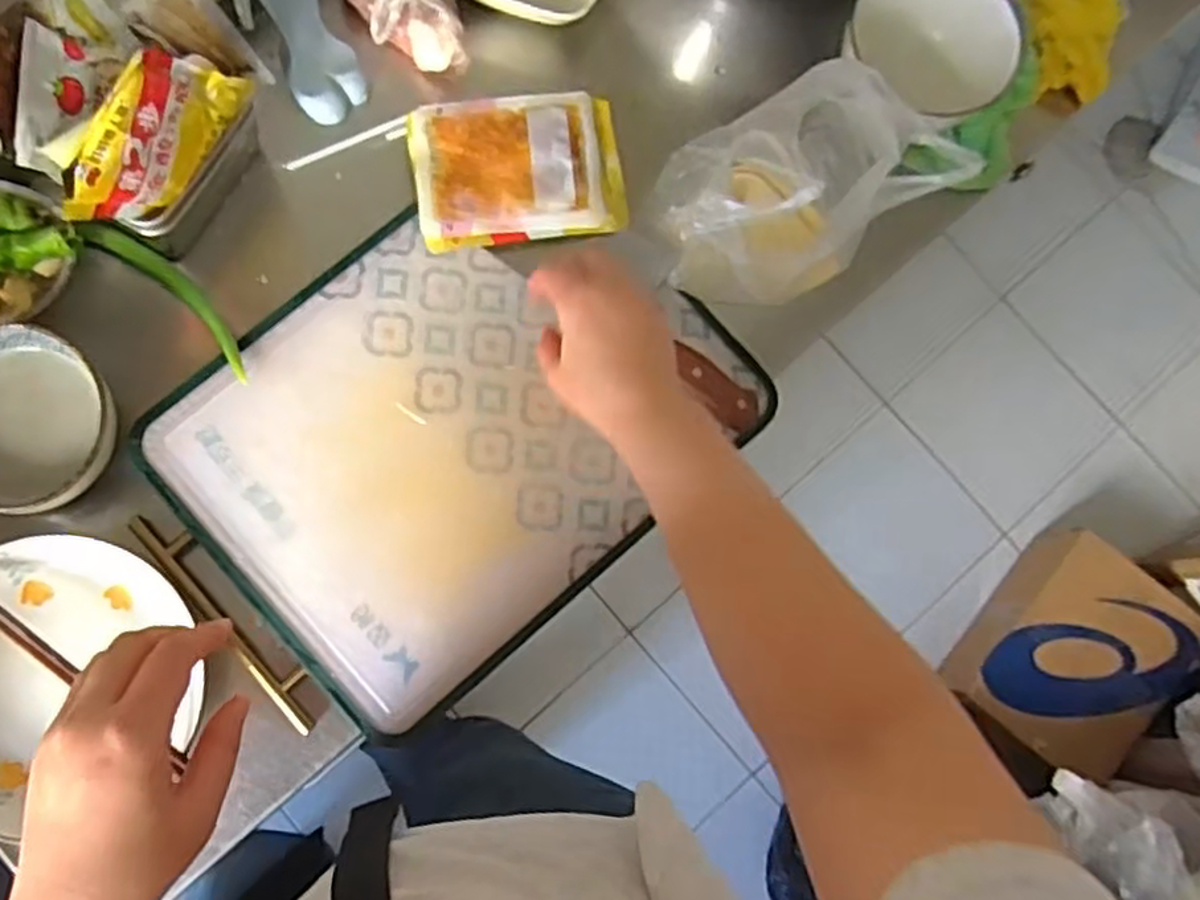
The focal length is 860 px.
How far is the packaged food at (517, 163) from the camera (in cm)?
65.0
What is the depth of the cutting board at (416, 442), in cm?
63.6
